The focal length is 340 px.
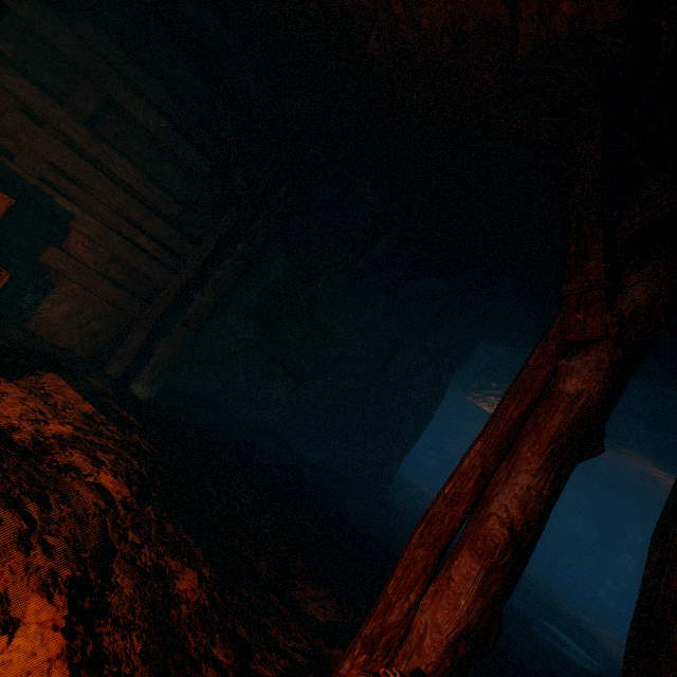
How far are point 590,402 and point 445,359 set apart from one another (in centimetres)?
628

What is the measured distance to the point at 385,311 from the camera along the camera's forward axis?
6.79 metres

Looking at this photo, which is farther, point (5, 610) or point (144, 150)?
point (144, 150)

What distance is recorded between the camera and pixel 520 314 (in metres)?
6.23

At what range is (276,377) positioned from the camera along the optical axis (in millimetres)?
6316

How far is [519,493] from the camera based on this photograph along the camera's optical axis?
1.84 metres

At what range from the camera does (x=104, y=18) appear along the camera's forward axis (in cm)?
416

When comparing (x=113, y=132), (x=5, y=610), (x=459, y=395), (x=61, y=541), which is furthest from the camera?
(x=459, y=395)

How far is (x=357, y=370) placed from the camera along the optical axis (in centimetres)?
712

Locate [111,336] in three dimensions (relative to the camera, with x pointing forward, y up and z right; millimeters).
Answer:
(4492, 21, -3011)

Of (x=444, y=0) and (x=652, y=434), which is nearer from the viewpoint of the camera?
(x=444, y=0)

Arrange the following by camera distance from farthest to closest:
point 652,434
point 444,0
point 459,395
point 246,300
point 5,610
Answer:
point 459,395
point 652,434
point 246,300
point 444,0
point 5,610

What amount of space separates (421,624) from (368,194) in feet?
17.4

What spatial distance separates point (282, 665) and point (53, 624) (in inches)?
51.3

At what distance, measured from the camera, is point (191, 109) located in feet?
15.8

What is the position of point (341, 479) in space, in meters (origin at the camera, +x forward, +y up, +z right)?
(7.11, -2.96, 0.06)

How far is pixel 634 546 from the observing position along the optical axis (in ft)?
66.0

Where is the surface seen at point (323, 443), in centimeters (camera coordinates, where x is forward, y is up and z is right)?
(712, -222, -32)

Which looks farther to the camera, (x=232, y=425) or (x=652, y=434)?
(x=652, y=434)

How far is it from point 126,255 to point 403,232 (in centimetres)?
407

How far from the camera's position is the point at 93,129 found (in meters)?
4.14

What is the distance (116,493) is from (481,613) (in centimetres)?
239

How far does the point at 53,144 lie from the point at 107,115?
0.80m
